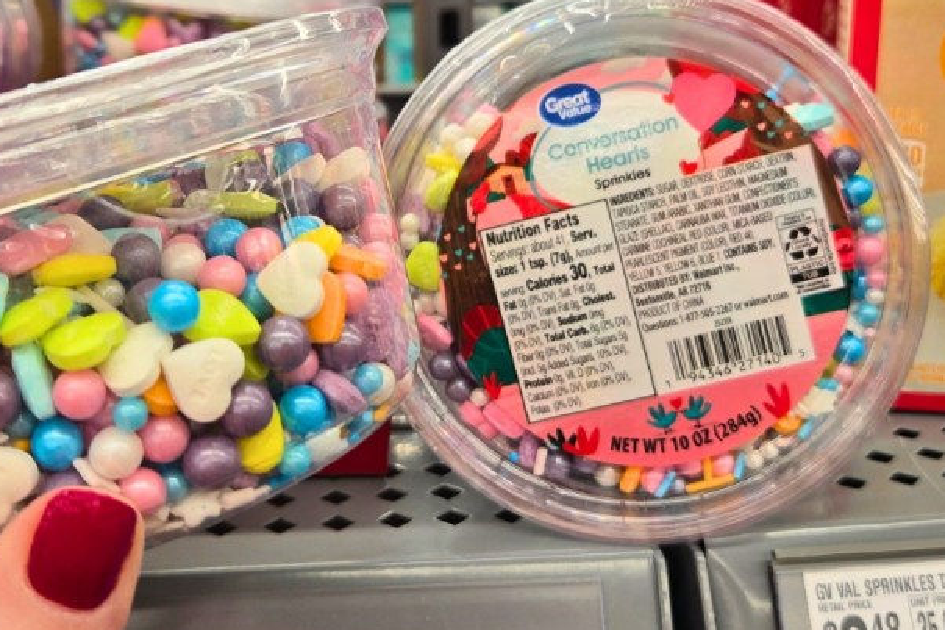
Looking at the picture, what's the actual width of the valentine's day label at pixel (645,263), in centimeters? Leave out the unit.
Answer: 7.8
Need to know the nearer one: the clear plastic tub at pixel (53,297) or the valentine's day label at pixel (645,263).
Answer: clear plastic tub
